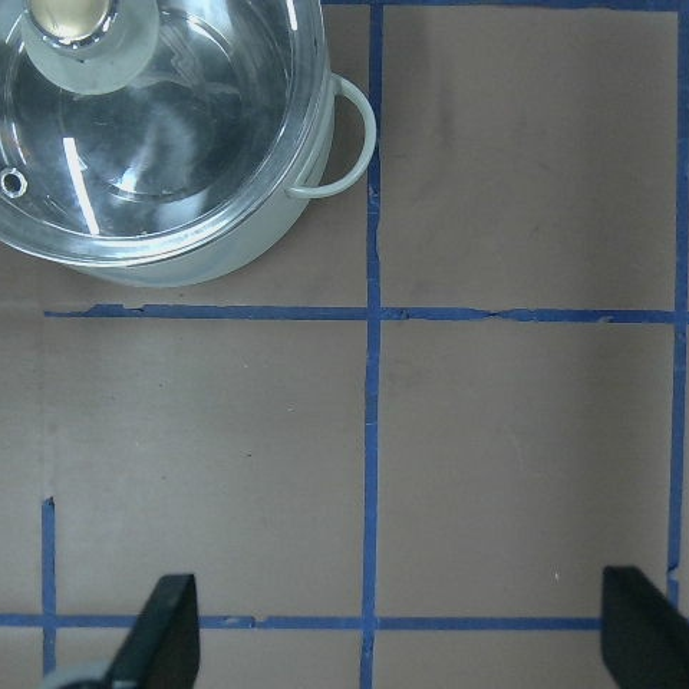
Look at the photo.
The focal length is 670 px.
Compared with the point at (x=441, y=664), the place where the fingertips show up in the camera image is higher.
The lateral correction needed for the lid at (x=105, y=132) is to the left.
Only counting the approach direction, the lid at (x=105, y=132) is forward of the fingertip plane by 12 in.
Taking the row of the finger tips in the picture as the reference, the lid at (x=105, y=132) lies above it.
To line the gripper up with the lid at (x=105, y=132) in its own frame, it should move 7 in left and 7 in up.
